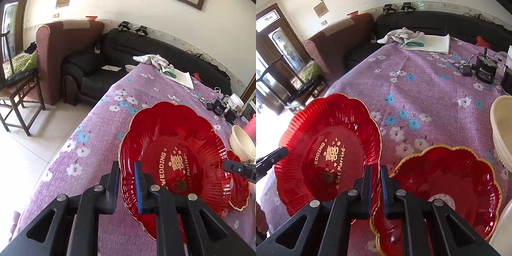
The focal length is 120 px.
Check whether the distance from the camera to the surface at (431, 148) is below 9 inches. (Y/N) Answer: Y
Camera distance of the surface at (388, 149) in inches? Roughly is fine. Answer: ~7 inches
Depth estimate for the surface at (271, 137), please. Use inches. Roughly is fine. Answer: ~65 inches
